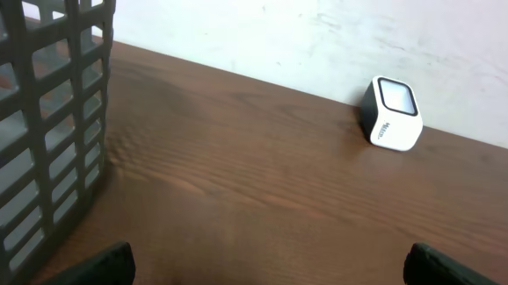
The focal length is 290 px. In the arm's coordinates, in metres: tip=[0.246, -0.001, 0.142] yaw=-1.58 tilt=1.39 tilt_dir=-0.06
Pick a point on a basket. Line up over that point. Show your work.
Basket: pixel (51, 153)
Going straight down, the gripper lands: below the picture
Error right in the picture ≈ -0.115 m
Error up in the picture ≈ 0.073 m
Picture right, in the arm's axes = (cos(yaw), sin(yaw)) = (cos(-1.58), sin(-1.58)) = (-0.009, -1.000)
Picture up, in the arm's axes = (-sin(yaw), cos(yaw)) = (1.000, -0.009)
Move = error right * picture right + error up * picture up = -0.115 * (-0.009, -1.000) + 0.073 * (1.000, -0.009) = (0.074, 0.114) m
Target = tip + move = (0.246, -0.001) + (0.074, 0.114) = (0.320, 0.113) m
Length of the move = sqrt(0.074^2 + 0.114^2) = 0.136 m
Already lined up (within 0.02 m)? 0.136 >= 0.02, so no
